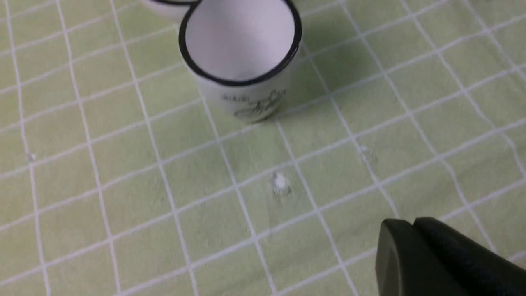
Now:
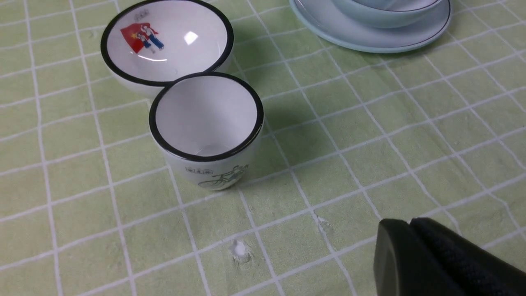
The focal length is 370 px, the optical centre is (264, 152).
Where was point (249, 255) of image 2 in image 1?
[289, 187]
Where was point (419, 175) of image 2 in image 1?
[473, 94]
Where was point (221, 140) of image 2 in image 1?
[255, 64]
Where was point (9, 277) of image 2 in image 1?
[61, 213]
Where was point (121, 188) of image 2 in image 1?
[158, 122]
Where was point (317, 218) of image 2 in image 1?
[359, 147]
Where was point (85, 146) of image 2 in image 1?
[116, 82]
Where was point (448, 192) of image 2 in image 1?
[507, 112]
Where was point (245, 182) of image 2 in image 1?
[281, 112]
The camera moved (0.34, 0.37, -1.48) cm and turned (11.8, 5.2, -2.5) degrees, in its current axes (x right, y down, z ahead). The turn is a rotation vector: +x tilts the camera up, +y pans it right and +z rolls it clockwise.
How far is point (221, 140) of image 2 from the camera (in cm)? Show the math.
Match in image 1: (255, 64)
Lens distortion: small
With the camera's turn undone = (255, 64) rotated by (-11.8, -5.2, 2.5) degrees = (224, 141)
Disparity in x = 224 - 221 = 3 px, too small to triangulate
Depth by eye ≈ 29.9 cm
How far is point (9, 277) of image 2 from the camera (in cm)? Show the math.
Match in image 1: (61, 213)
Lens distortion: small
With the camera's turn undone = (61, 213) rotated by (-11.8, -5.2, 2.5) degrees = (-3, 290)
Disparity in y = 290 - 277 = 13 px
Pixels from centre = 290 - 152 = 138 px
Depth = (focal length · move down - pixels from centre · move ahead) / disparity = (370 · 0.37 - 138 · (-1.48)) / 13 = (136.9 - (-204.24)) / 13 = 341.14 / 13 = 26.2 cm
